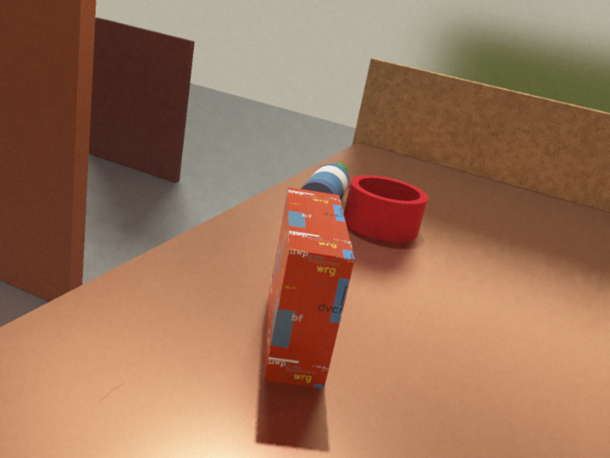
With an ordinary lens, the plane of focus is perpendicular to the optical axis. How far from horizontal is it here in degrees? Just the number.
68
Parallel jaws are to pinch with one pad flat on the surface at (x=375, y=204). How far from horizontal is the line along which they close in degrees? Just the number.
0
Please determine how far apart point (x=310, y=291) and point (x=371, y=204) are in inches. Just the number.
12.2
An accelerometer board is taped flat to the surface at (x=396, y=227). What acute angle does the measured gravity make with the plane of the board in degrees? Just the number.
0
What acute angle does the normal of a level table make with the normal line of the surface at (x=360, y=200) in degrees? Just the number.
90
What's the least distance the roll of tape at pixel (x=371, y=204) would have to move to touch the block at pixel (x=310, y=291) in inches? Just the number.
7.3
